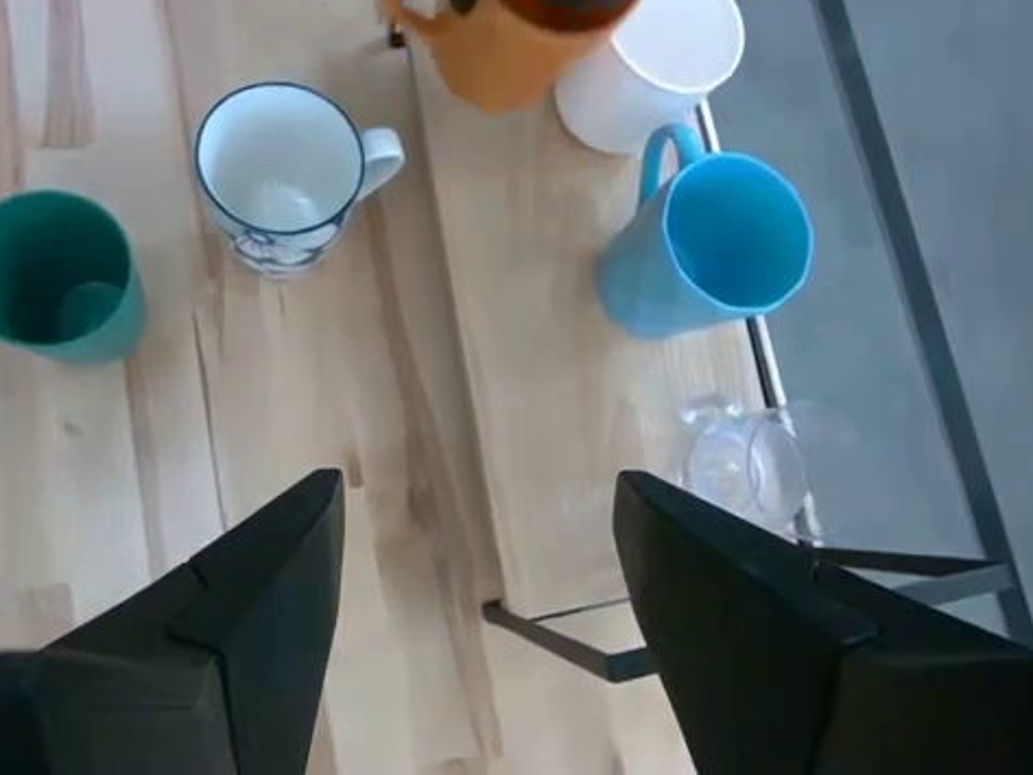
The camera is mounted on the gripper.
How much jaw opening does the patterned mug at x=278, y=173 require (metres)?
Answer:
Roughly 0.09 metres.
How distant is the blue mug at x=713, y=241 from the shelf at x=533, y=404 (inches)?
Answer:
Approximately 6 inches.
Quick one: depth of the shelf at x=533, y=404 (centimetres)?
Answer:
Depth: 43 centimetres.
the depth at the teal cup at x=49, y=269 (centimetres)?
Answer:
It's 40 centimetres away.
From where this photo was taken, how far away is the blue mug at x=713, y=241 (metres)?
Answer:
Somewhere near 0.42 metres.
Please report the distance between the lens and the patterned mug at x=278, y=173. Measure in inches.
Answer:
About 16 inches.
